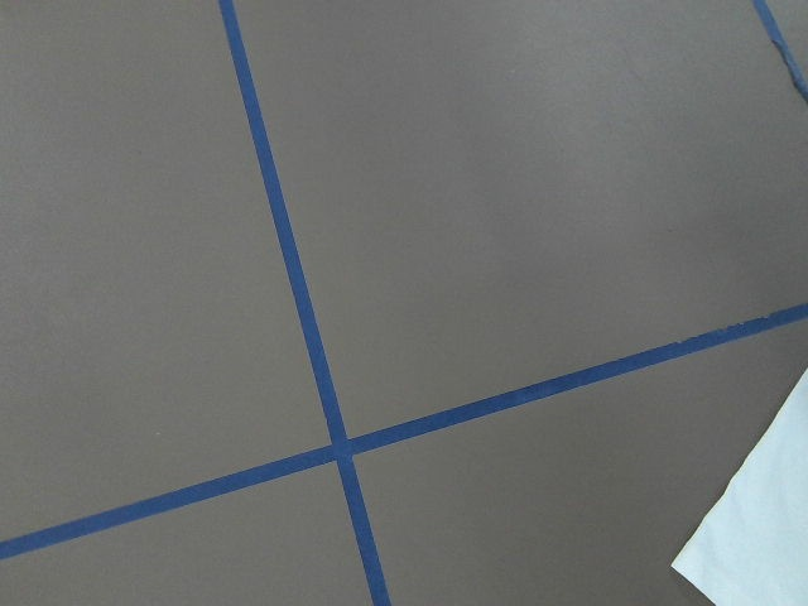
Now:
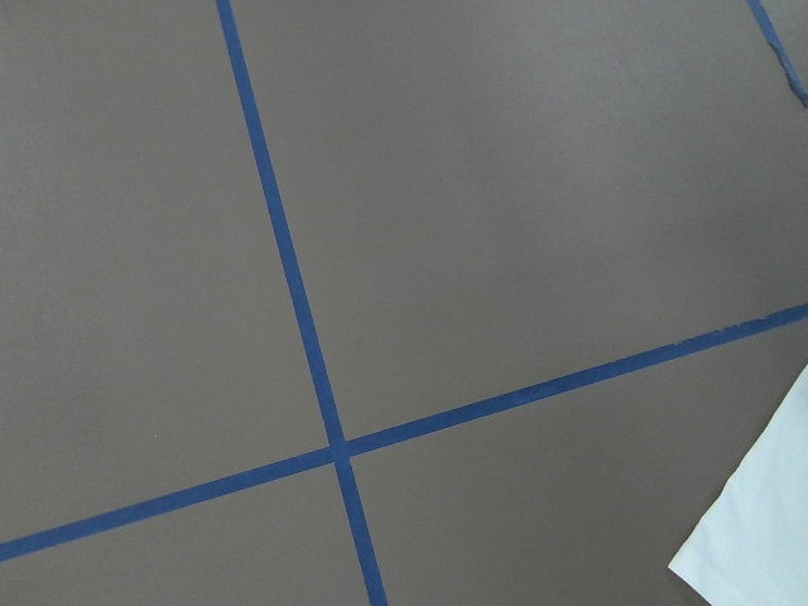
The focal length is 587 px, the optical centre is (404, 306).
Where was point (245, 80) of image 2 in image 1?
[247, 77]
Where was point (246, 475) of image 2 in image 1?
[248, 473]
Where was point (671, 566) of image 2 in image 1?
[673, 565]
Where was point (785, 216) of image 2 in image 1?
[789, 214]
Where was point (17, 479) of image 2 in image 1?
[18, 477]
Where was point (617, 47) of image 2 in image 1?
[620, 45]
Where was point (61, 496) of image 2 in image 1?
[62, 494]
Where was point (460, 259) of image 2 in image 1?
[462, 257]
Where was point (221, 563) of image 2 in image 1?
[223, 562]
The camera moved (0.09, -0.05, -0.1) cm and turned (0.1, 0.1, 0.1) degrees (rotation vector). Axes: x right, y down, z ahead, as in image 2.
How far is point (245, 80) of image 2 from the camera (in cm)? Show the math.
In image 1: (247, 77)
Lens distortion: small
With the camera's turn undone = (247, 77) rotated by (-0.1, -0.1, -0.1) degrees = (246, 78)
Shift in y = 78 - 80 = -2 px, too small to triangulate
Estimated depth ≈ 42.3 cm
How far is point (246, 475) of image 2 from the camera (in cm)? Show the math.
In image 1: (248, 473)
Lens distortion: small
With the camera's turn undone = (248, 473) rotated by (-0.1, -0.1, -0.1) degrees = (247, 474)
Shift in x = 247 - 246 = 1 px, too small to triangulate
Estimated depth ≈ 36.1 cm
